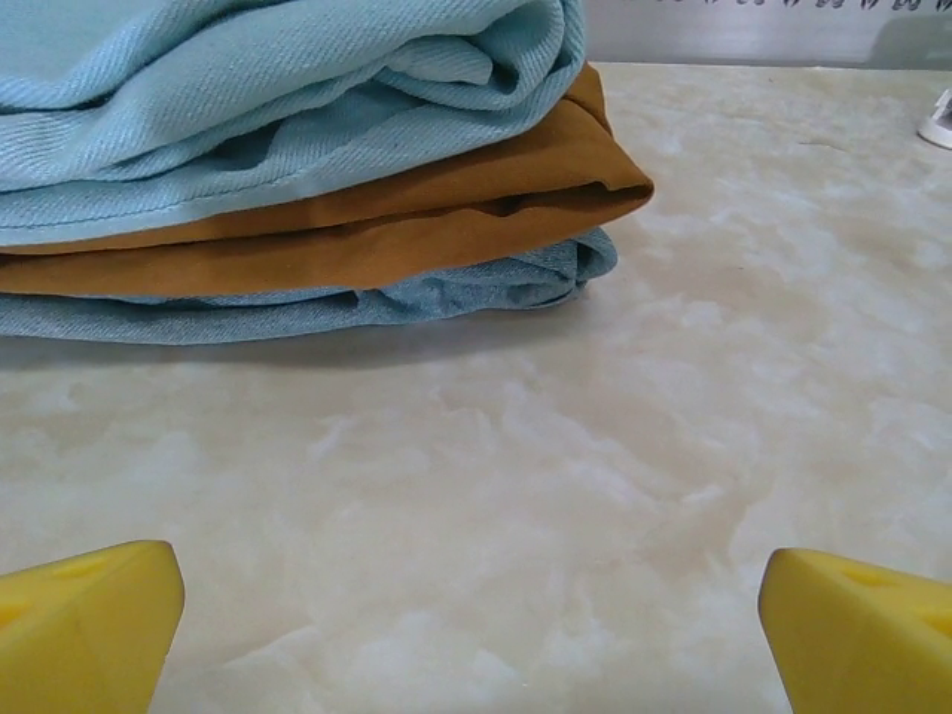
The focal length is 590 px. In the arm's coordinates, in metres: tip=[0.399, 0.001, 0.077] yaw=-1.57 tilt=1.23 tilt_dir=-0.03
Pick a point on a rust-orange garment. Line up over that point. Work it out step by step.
Rust-orange garment: at (387, 223)
Where the gripper would land: (448, 692)
Offset right in the picture ≈ -0.024 m
Offset up in the picture ≈ 0.102 m
Picture right, in the arm's axes = (cos(yaw), sin(yaw)) = (cos(-1.57), sin(-1.57)) = (0.001, -1.000)
Picture up, in the arm's axes = (-sin(yaw), cos(yaw)) = (1.000, 0.001)
Move = offset right · picture right + offset up · picture up = -0.024 · (0.001, -1.000) + 0.102 · (1.000, 0.001) = (0.102, 0.024) m
New position = tip + move = (0.399, 0.001) + (0.102, 0.024) = (0.501, 0.025) m
Distance to move = √(0.102² + 0.024²) = 0.105 m
Lined up before moving (within 0.02 m)? 0.105 ≥ 0.02, so no
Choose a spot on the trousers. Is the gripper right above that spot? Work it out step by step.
Trousers: at (268, 89)
Where the gripper would land: (448, 692)
Offset right in the picture ≈ -0.051 m
Offset up in the picture ≈ 0.099 m
Picture right, in the arm's axes = (cos(yaw), sin(yaw)) = (cos(-1.57), sin(-1.57)) = (0.001, -1.000)
Picture up, in the arm's axes = (-sin(yaw), cos(yaw)) = (1.000, 0.001)
Move = offset right · picture right + offset up · picture up = -0.051 · (0.001, -1.000) + 0.099 · (1.000, 0.001) = (0.099, 0.051) m
New position = tip + move = (0.399, 0.001) + (0.099, 0.051) = (0.498, 0.052) m
Distance to move = √(0.099² + 0.051²) = 0.111 m
Lined up (within 0.02 m)? 0.111 ≥ 0.02, so no
